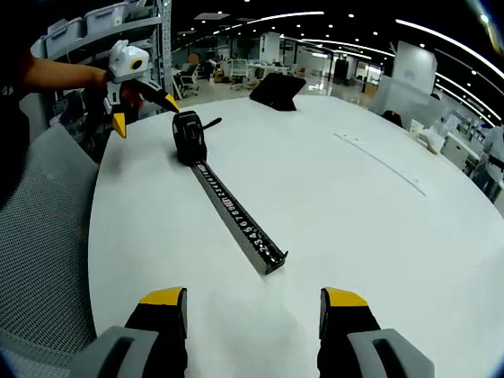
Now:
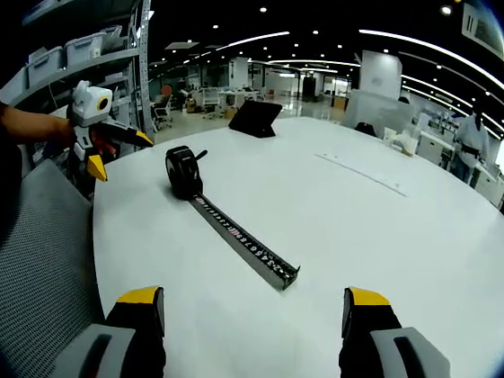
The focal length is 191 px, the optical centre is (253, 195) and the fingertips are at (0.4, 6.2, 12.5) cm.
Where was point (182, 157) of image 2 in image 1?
[187, 121]
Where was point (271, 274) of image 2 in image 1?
[256, 256]
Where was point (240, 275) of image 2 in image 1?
[224, 251]
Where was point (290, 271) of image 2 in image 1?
[276, 255]
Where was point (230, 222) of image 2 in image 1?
[226, 192]
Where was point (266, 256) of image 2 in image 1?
[255, 233]
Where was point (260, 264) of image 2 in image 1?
[247, 242]
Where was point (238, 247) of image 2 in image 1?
[228, 220]
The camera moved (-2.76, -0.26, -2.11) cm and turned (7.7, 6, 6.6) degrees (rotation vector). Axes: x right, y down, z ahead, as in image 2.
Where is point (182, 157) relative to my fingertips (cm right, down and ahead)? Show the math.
In image 1: (187, 121)
Lens distortion: too large to triangulate
Depth by eye ≈ 30.2 cm
Right of the camera ≈ -11.9 cm
Down from the camera ≈ -6.5 cm
From the fingertips = (right, down, depth) − fingertips = (-11.9, -6.5, 30.2) − (0.4, 6.2, 12.5) = (-12.3, -12.7, 17.7) cm
Between the fingers? no
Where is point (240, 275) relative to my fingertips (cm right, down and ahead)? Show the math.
In image 1: (224, 251)
Lens distortion: small
With the camera's turn undone = (224, 251) rotated by (-7.7, -6, -6.6) degrees = (210, 286)
Disparity in x = 210 − 240 = -30 px
Pixels from centre = 210 − 253 = -43 px
Depth = (focal length × move right − pixels from centre × move ahead) / disparity = (191 × (-2.76) − (-43) × (-2.11)) / (-30) = (-527.16 − 90.73) / (-30) = -617.89 / (-30) = 20.6 cm
Right of the camera ≈ -1.5 cm
Down from the camera ≈ 9.2 cm
From the fingertips = (right, down, depth) − fingertips = (-1.5, 9.2, 20.6) − (0.4, 6.2, 12.5) = (-1.9, 3.0, 8.1) cm
Between the fingers? no
